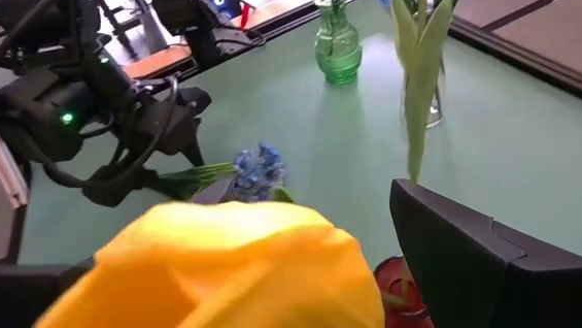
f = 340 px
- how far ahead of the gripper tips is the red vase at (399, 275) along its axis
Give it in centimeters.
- 8.9 centimeters more.
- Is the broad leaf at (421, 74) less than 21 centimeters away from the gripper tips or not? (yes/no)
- Yes.
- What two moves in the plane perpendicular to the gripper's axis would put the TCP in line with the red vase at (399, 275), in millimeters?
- Shift 66 millimeters to the right and 115 millimeters down.
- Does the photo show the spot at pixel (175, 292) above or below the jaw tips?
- In the photo, the spot at pixel (175, 292) is below the jaw tips.
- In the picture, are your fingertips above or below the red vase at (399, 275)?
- The fingertips appear above the red vase at (399, 275) in the picture.
